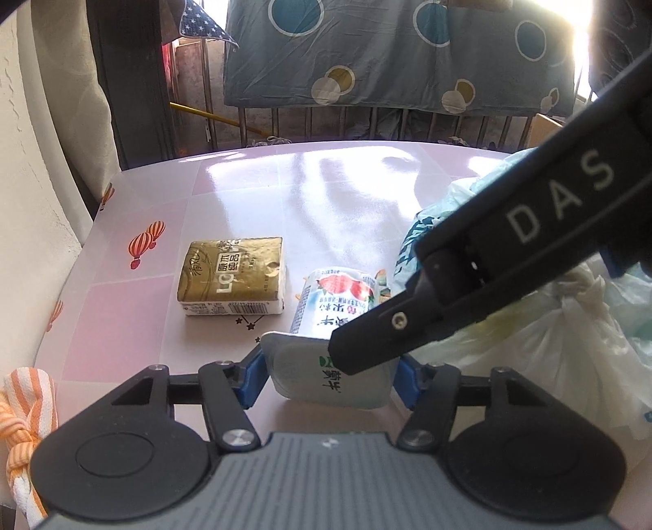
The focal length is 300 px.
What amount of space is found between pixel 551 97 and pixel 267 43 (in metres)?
1.380

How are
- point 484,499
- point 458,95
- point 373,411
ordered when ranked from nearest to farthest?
point 484,499, point 373,411, point 458,95

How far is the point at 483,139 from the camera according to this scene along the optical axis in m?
1.303

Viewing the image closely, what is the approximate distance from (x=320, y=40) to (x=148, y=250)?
111.1cm

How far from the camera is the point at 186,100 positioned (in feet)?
3.537

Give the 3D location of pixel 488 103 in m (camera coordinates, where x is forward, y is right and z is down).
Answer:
(1.117, 0.736, -0.813)

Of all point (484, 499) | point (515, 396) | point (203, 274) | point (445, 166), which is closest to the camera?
point (484, 499)

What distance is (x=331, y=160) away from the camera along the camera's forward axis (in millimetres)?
361

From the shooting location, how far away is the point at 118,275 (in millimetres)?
231

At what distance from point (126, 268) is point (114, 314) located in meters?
0.053

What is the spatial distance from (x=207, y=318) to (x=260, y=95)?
115.3cm

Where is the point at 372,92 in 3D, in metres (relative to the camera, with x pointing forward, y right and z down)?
(1.100, 0.171, -0.772)

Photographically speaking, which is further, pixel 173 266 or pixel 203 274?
pixel 173 266

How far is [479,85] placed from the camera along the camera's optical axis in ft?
3.455

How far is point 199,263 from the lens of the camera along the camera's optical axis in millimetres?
208

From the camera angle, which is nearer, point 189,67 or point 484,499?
point 484,499

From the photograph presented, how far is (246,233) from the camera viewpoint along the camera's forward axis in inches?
10.57

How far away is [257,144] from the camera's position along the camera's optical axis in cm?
111.5

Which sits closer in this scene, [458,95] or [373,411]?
[373,411]

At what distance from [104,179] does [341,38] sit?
1.063 m

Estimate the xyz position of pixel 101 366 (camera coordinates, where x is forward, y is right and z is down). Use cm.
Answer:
(17.0, -17.0, 6.5)

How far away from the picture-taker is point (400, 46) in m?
0.943

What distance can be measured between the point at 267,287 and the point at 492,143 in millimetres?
1526
